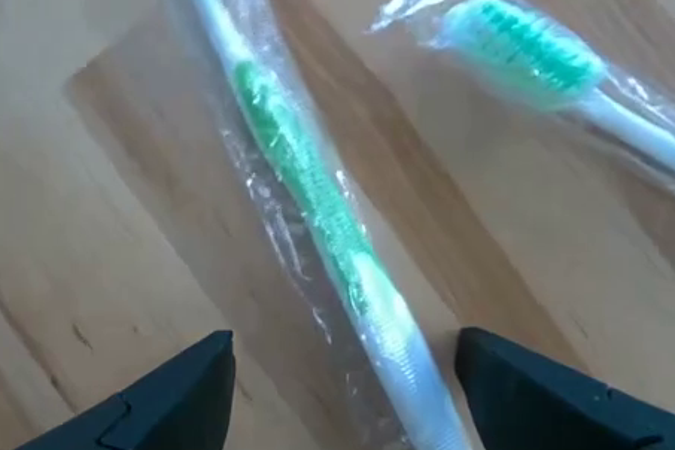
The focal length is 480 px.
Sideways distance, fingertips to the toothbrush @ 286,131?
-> 1.5cm left.
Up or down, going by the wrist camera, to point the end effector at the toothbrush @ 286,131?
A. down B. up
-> B.
